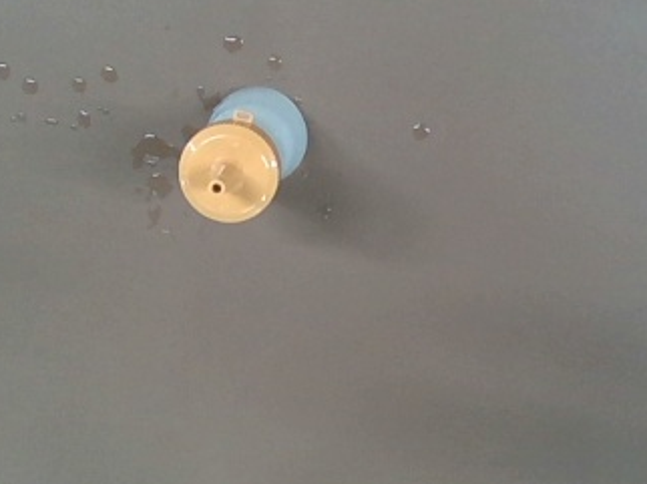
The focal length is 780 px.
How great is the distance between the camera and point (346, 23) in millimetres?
542

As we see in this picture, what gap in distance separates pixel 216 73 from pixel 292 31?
6.2 centimetres

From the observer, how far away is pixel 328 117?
0.558m

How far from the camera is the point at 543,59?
0.543m

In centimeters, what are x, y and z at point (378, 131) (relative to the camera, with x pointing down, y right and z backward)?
(-8.0, 4.0, -55.9)

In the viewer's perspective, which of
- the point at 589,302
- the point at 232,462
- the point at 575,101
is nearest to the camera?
the point at 575,101

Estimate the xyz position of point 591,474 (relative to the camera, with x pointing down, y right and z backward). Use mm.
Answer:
(186, 214, -620)

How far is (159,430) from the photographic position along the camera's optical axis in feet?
2.050

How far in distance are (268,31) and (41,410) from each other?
349 mm

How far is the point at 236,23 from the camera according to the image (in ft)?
1.787

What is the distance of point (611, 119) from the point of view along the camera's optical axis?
55.1 centimetres

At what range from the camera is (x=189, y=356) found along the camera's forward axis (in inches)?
23.94

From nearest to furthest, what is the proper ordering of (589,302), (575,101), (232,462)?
1. (575,101)
2. (589,302)
3. (232,462)

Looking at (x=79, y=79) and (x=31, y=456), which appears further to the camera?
(x=31, y=456)

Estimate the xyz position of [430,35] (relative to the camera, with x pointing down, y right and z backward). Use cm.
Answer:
(-14.5, 7.5, -54.2)

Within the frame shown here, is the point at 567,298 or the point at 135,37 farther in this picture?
the point at 567,298

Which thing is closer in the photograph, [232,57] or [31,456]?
[232,57]

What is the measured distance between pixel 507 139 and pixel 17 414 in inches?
17.29

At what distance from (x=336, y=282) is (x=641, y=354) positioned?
0.241 m

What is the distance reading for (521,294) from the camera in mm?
585

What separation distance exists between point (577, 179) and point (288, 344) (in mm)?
249

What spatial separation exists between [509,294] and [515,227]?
5.1cm

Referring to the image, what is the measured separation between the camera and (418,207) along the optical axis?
572 millimetres
